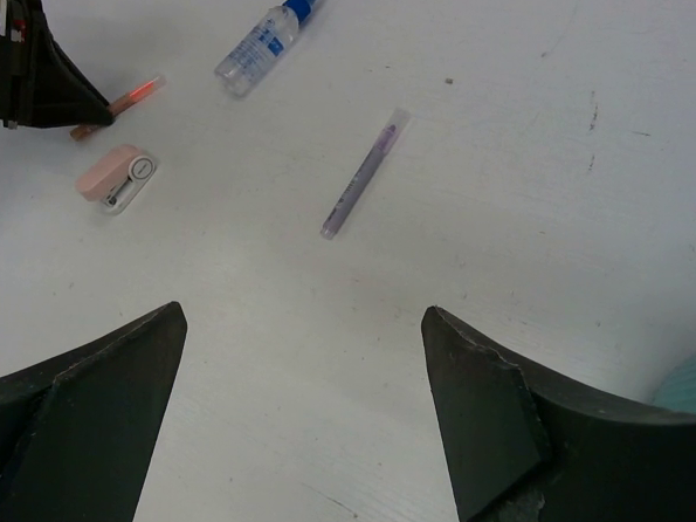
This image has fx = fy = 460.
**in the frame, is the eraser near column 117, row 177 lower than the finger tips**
No.

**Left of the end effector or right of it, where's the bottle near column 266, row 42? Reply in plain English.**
From the hand's current position, the bottle near column 266, row 42 is to the left.

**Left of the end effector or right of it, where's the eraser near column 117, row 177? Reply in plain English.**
From the hand's current position, the eraser near column 117, row 177 is to the left.

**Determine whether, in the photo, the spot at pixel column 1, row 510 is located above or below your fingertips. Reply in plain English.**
In the photo, the spot at pixel column 1, row 510 is below the fingertips.

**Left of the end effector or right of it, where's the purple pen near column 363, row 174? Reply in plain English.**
From the hand's current position, the purple pen near column 363, row 174 is to the right.

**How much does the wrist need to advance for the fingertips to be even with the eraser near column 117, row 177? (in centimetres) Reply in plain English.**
In the pointing direction, the distance still to close between the jaws and the eraser near column 117, row 177 is 23.5 centimetres.

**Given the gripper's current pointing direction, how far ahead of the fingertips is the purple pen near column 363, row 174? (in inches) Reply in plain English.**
The remaining forward travel before the fingers are even with the purple pen near column 363, row 174 is 7.8 inches.

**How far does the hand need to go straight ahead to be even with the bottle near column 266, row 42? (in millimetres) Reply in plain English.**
Along the tool axis, the bottle near column 266, row 42 sits beyond the tool tip by 342 millimetres.

